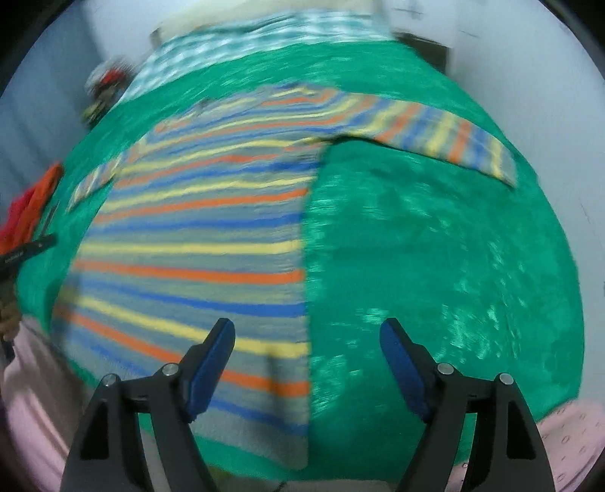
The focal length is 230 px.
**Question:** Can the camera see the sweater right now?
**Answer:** yep

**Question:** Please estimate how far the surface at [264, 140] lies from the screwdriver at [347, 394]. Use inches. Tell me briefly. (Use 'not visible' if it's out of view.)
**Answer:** not visible

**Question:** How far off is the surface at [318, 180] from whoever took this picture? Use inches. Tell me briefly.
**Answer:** The depth of the surface at [318, 180] is 9.0 inches.

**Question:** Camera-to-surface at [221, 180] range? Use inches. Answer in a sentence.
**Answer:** In camera coordinates, the surface at [221, 180] has a depth of 9.9 inches.

